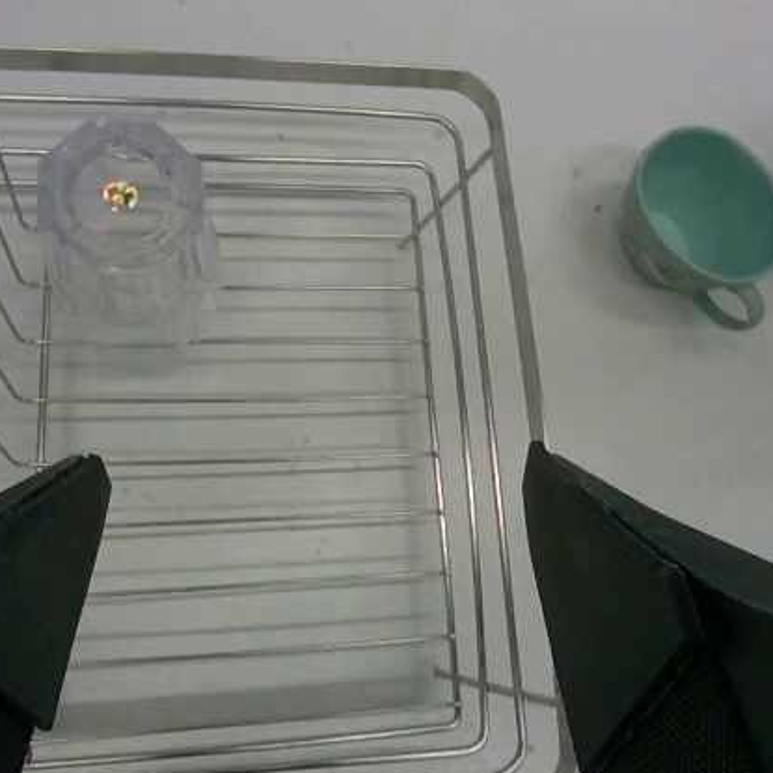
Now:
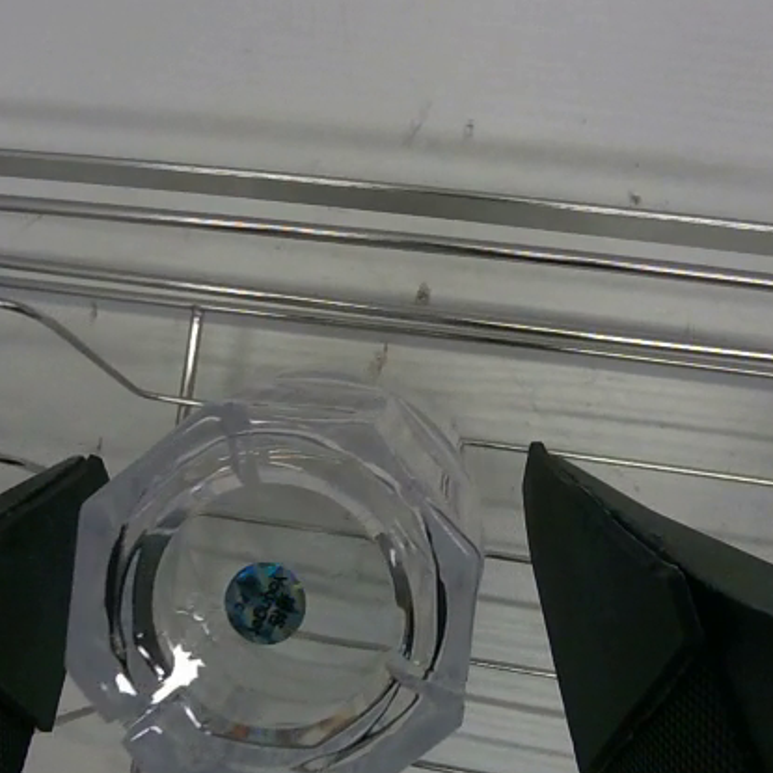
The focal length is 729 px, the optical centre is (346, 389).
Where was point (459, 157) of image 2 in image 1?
[190, 124]
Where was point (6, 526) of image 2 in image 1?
on the gripper
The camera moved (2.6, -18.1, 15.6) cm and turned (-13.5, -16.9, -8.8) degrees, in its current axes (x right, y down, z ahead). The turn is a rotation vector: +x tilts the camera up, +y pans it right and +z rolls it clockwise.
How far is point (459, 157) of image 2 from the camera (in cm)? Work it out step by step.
In image 1: (190, 124)
Lens distortion: small
Corrected for the turn = (190, 124) rotated by (13.5, 16.9, 8.8) degrees = (463, -96)
Parallax in y = -96 − 157 = -253 px
Pixels from centre = -96 − 389 = -485 px
Depth = (focal length × move down − pixels from centre × move ahead) ÷ parallax = (729 × (-18.1) − (-485) × 15.6) ÷ (-253) = (-13194.9 − (-7566)) ÷ (-253) = -5628.9 ÷ (-253) = 22.2 cm
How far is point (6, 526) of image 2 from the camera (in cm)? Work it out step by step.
In image 1: it moves with the camera, so can't triangulate
Estimated depth ≈ 10.7 cm
